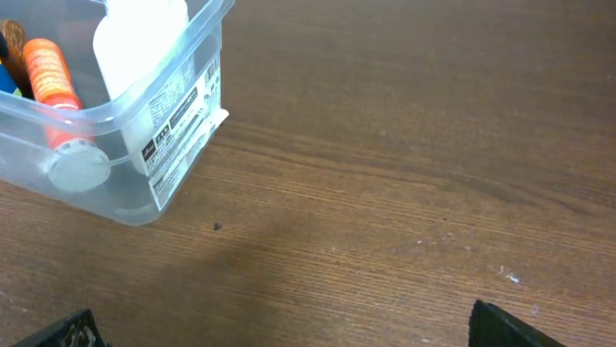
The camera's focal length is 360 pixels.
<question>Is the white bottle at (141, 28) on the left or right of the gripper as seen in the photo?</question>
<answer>I'd say left.</answer>
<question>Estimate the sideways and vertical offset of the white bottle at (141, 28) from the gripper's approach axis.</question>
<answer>It's 6 cm left and 7 cm up.</answer>
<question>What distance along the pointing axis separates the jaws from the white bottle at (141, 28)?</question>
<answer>The white bottle at (141, 28) is 11 cm ahead.</answer>
